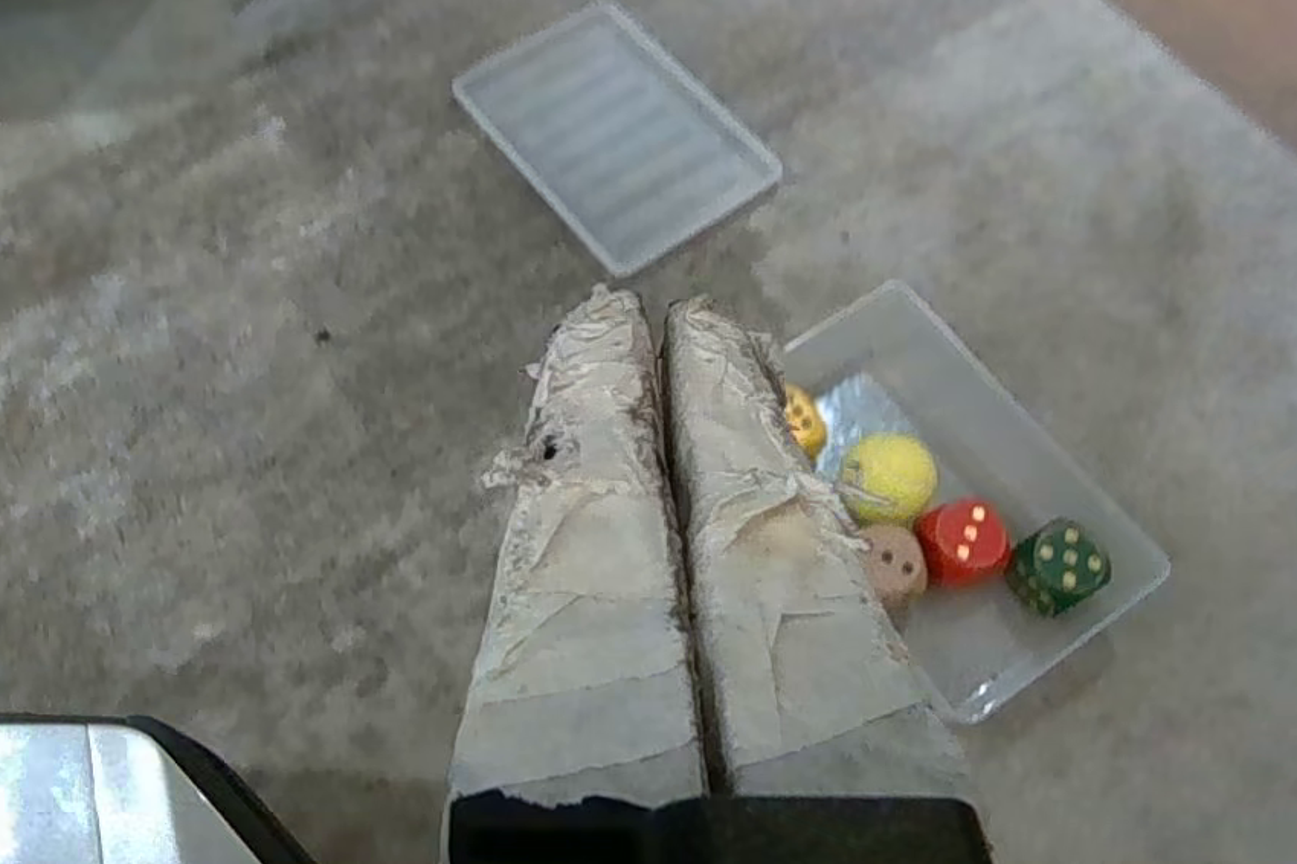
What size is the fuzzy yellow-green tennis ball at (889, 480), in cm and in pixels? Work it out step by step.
Real span ≈ 6.4 cm
Endpoints: (841, 480), (937, 480)
Span in the image = 937 − 841 = 96 px
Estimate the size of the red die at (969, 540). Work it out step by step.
Real span ≈ 5.7 cm
Endpoints: (923, 555), (1005, 529)
Span in the image = √((1005 − 923)² + (555 − 529)²) = 86 px
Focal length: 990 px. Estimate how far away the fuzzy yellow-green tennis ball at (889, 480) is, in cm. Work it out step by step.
Distance from the camera = focal length × real span / span in the image = 990 × 6.4 / 96 = 66.0 cm
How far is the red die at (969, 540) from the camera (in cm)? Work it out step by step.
Distance from the camera = focal length × real span / span in the image = 990 × 5.7 / 86 = 65.6 cm
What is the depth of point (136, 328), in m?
0.828
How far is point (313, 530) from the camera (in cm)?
73.9
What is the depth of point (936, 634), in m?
0.674
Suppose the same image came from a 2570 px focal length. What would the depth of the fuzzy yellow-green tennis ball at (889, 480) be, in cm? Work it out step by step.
Distance from the camera = focal length × real span / span in the image = 2570 × 6.4 / 96 = 171.3 cm
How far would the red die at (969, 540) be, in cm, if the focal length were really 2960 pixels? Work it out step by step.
Distance from the camera = focal length × real span / span in the image = 2960 × 5.7 / 86 = 196.2 cm
